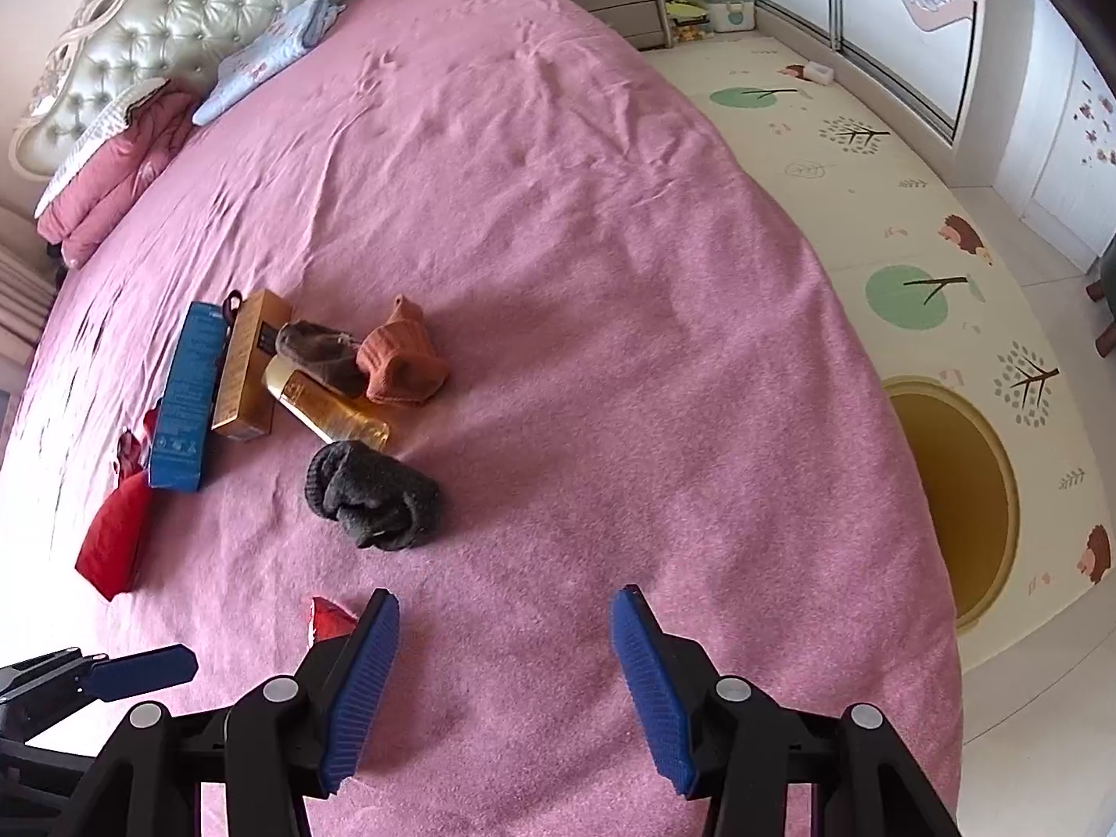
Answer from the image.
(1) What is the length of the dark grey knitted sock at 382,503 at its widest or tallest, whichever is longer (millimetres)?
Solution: My estimate is 72 millimetres.
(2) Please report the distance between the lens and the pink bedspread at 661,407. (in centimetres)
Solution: About 23.6 centimetres.
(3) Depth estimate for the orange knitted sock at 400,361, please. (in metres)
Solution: 0.250 metres from the camera.
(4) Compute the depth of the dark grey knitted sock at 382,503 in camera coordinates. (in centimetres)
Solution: Maybe 24.1 centimetres.
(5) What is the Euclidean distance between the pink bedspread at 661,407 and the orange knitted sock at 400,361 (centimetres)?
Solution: That's roughly 14.0 centimetres.
